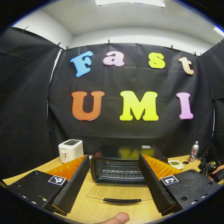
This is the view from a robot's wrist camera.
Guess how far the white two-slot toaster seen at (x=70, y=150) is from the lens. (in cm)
49.6 centimeters

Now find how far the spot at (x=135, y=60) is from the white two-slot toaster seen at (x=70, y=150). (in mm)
1015 millimeters

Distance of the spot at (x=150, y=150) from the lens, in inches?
16.4 inches

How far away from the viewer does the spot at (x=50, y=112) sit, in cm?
81.8 centimeters

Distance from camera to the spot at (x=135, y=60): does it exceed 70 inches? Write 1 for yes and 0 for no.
0

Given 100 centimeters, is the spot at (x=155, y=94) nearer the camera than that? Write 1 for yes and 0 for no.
1

